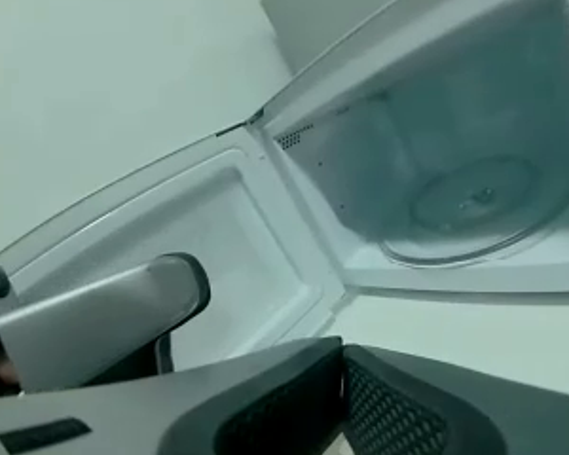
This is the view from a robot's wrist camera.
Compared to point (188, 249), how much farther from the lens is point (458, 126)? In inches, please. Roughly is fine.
by 3 in

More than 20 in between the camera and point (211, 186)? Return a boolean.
false

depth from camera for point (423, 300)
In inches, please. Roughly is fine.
About 11 in.

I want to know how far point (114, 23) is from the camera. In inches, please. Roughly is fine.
Depth: 27 in.

